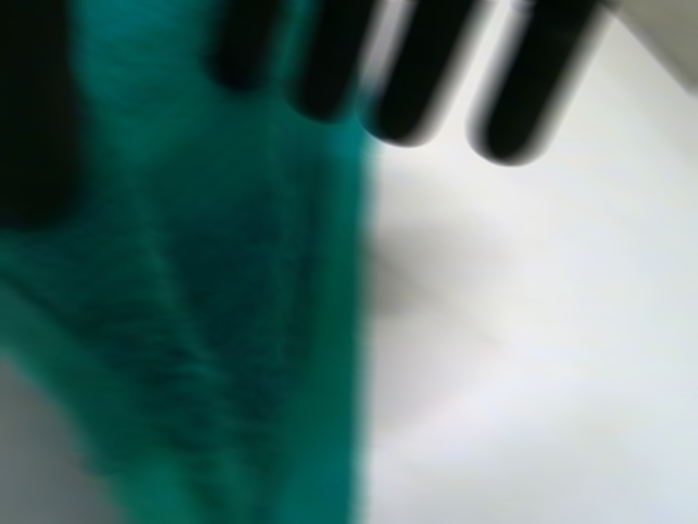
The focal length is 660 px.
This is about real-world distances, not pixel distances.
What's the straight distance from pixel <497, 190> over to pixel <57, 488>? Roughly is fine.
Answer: around 0.20 meters
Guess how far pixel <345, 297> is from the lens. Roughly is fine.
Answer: around 0.18 meters
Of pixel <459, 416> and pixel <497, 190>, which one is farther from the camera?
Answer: pixel <497, 190>
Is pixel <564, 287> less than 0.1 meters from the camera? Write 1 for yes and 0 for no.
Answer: 0
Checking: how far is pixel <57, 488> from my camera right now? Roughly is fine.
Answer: around 0.11 meters
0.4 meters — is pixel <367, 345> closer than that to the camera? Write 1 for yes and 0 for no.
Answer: 1
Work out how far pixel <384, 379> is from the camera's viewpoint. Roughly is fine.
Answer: around 0.17 meters
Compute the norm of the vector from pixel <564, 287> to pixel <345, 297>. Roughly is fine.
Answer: around 0.11 meters
